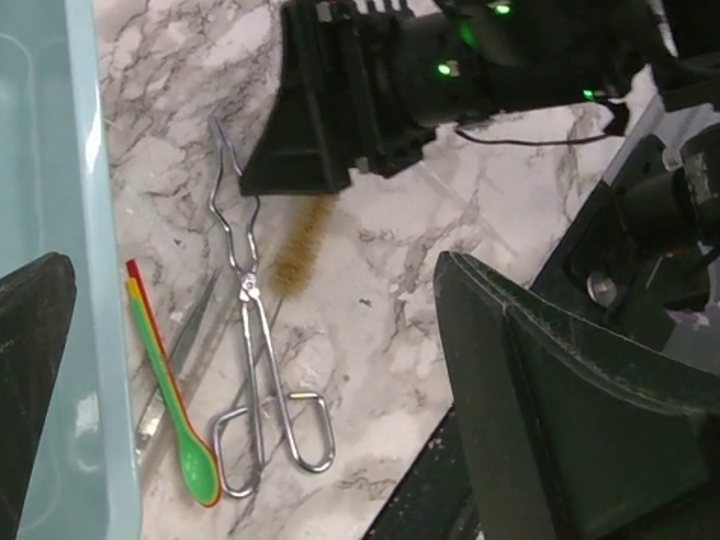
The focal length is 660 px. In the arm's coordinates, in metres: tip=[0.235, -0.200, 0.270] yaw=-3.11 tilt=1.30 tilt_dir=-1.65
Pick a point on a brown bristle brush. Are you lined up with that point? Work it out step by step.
Brown bristle brush: at (298, 253)
Going straight down, the gripper lands at: (98, 385)
Error right in the image ≈ 0.122 m
Error up in the image ≈ 0.090 m
Image right, in the arm's axes = (cos(yaw), sin(yaw)) = (cos(-3.11), sin(-3.11)) = (-1.000, -0.032)
Image up, in the arm's axes = (-sin(yaw), cos(yaw)) = (0.032, -1.000)
Move = error right · image right + error up · image up = 0.122 · (-1.000, -0.032) + 0.090 · (0.032, -1.000) = (-0.119, -0.094) m
New position = tip + move = (0.235, -0.200) + (-0.119, -0.094) = (0.116, -0.294) m
Length of the move = √((-0.119)² + (-0.094)²) = 0.152 m
Lined up (within 0.02 m)? 0.152 ≥ 0.02, so no
